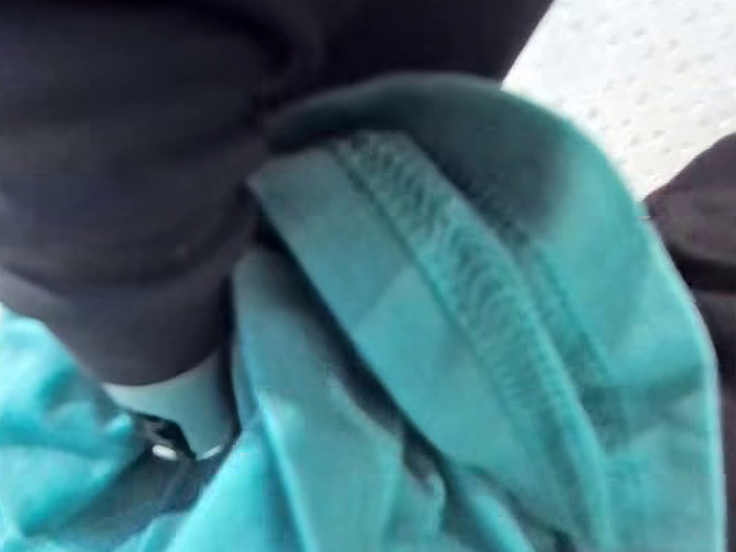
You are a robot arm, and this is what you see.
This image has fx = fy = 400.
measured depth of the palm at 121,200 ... 0.06 meters
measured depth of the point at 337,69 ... 0.08 meters
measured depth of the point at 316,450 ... 0.07 meters
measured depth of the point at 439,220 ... 0.08 meters
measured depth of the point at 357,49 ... 0.08 meters
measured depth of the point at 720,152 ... 0.17 meters
